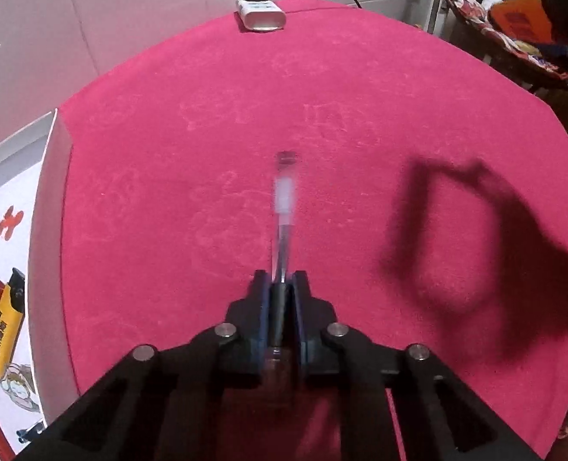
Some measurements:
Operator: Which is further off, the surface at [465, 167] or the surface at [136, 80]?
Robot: the surface at [136, 80]
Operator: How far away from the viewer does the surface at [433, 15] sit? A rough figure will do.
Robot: About 109 centimetres from the camera.
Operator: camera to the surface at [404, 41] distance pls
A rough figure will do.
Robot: Maybe 28 centimetres.
